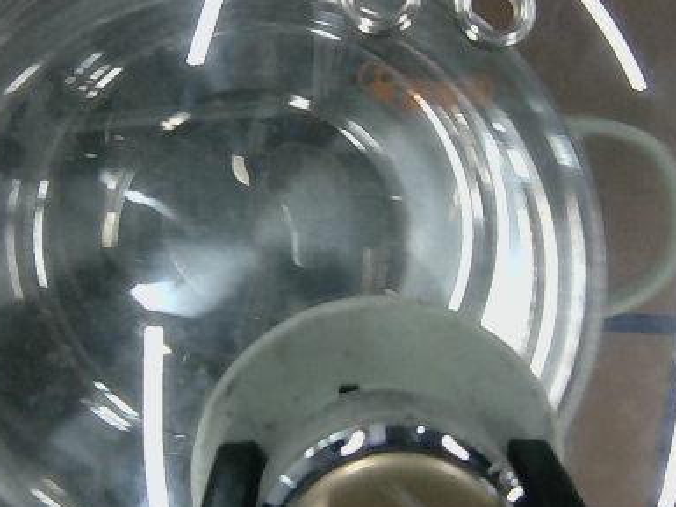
The estimated depth of the spot at (287,302) from the camera is thirty centimetres.
The estimated depth of the spot at (11,34) from the camera is twenty-one centimetres.
The estimated depth of the spot at (2,86) from the camera is twenty-two centimetres.
The estimated depth of the spot at (355,367) from the camera is sixteen centimetres.
The estimated depth of the spot at (220,139) from the camera is twenty-eight centimetres.
The estimated depth of the spot at (106,55) from the camera is twenty-three centimetres.
